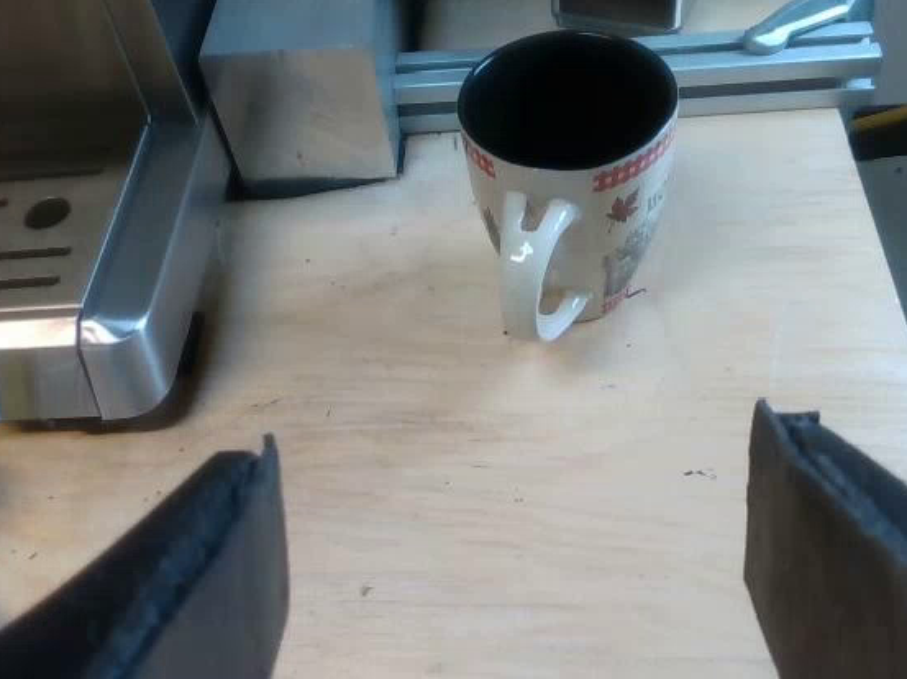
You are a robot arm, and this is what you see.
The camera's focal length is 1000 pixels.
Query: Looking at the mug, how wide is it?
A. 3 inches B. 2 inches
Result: A. 3 inches
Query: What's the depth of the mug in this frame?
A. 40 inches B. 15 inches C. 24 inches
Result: B. 15 inches
